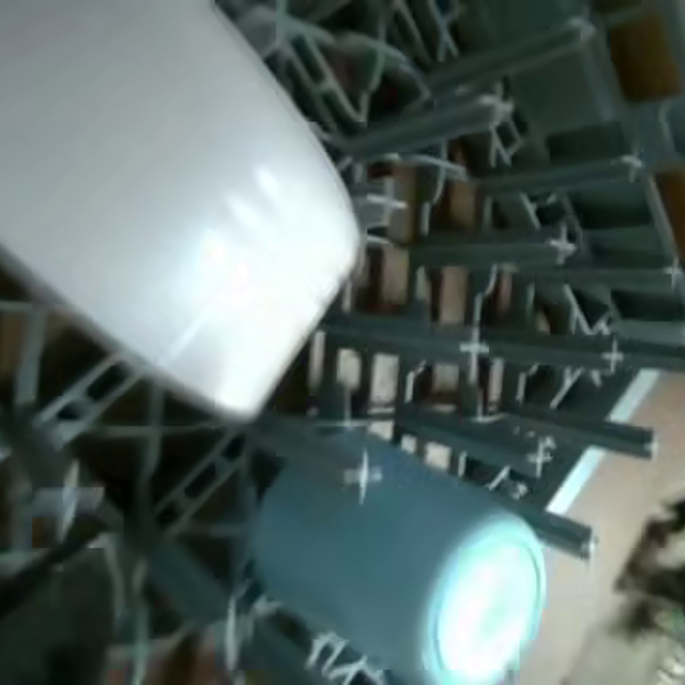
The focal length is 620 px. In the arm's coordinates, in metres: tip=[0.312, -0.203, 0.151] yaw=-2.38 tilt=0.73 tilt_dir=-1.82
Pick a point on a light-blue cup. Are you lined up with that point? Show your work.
Light-blue cup: at (387, 552)
Where the gripper would land, going straight down: (137, 417)
Offset right in the picture: about 0.051 m
Offset up in the picture: about -0.035 m
Picture right, in the arm's axes = (cos(yaw), sin(yaw)) = (cos(-2.38), sin(-2.38)) = (-0.724, -0.690)
Picture up, in the arm's axes = (-sin(yaw), cos(yaw)) = (0.690, -0.724)
Move = offset right * picture right + offset up * picture up = 0.051 * (-0.724, -0.690) + (-0.035) * (0.690, -0.724) = (-0.061, -0.010) m
Goal = tip + move = (0.312, -0.203) + (-0.061, -0.010) = (0.251, -0.213) m
Length of the move = sqrt((-0.061)^2 + (-0.010)^2) = 0.062 m
Lined up (within 0.02 m)? 0.062 >= 0.02, so no
